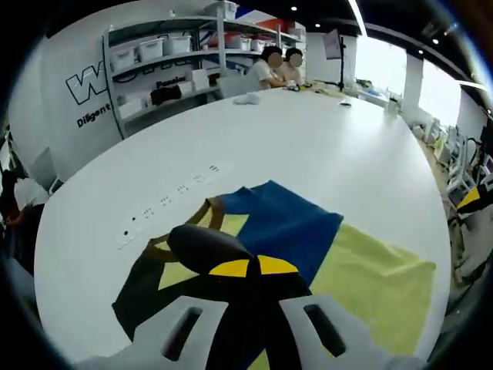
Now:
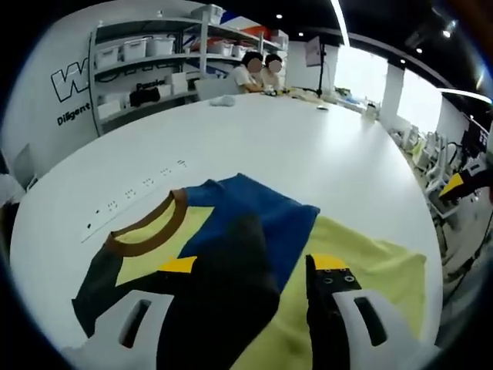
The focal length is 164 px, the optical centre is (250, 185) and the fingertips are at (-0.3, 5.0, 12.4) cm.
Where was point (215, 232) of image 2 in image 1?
[250, 239]
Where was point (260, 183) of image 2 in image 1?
[290, 191]
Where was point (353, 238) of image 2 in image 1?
[371, 245]
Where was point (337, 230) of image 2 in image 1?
[358, 237]
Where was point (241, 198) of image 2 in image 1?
[273, 206]
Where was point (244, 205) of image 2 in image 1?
[276, 213]
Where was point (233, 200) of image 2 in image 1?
[265, 207]
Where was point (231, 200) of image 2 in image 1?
[264, 207]
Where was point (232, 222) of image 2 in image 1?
[265, 229]
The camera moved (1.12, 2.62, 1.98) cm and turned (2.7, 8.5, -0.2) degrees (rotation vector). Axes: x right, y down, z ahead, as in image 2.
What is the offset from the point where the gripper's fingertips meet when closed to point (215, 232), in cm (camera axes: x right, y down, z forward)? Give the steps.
Match in image 1: (250, 239)
Lens distortion: small
Corrected for the turn = (250, 239) rotated by (-2.7, -8.5, 0.2) degrees = (225, 248)
Shift in y = 248 − 232 = 16 px
Pixels from centre = 248 − 185 = 63 px
Depth = (focal length × move down − pixels from centre × move ahead) ÷ shift = (164 × 2.62 − 63 × 1.98) ÷ 16 = (429.68 − 124.74) ÷ 16 = 304.94 ÷ 16 = 19.1 cm
Right of the camera ≈ -4.3 cm
Down from the camera ≈ 5.8 cm
Offset = (right, down, depth) − fingertips = (-4.3, 5.8, 19.1) − (-0.3, 5.0, 12.4) = (-4.0, 0.8, 6.7) cm
If I closed now, would that point be between the fingertips? no
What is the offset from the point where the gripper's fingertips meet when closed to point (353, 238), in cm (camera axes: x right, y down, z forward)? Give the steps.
Match in image 1: (371, 245)
Lens distortion: too large to triangulate
Depth by eye ≈ 18.0 cm
Right of the camera ≈ 13.9 cm
Down from the camera ≈ 7.2 cm
Offset = (right, down, depth) − fingertips = (13.9, 7.2, 18.0) − (-0.3, 5.0, 12.4) = (14.2, 2.2, 5.6) cm
If I closed now, would that point be between the fingertips? no
